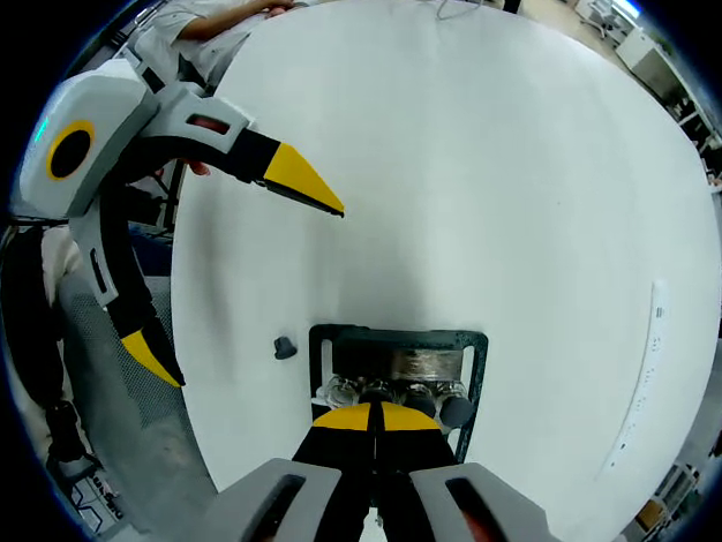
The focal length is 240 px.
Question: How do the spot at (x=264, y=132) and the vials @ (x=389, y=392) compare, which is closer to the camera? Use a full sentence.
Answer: The nearer to the camera, of the spot at (x=264, y=132) and the vials @ (x=389, y=392), is the vials @ (x=389, y=392).

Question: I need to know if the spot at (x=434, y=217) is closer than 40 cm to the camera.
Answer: yep

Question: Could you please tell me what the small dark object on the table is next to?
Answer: It is next to the black tray-like holder, on its left side.

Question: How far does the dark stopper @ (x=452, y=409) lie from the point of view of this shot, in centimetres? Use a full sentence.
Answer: Measured from the camera, the dark stopper @ (x=452, y=409) is 10.9 cm away.

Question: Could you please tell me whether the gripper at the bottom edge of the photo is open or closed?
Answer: It is closed.

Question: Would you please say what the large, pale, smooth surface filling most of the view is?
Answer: It is a white tabletop.

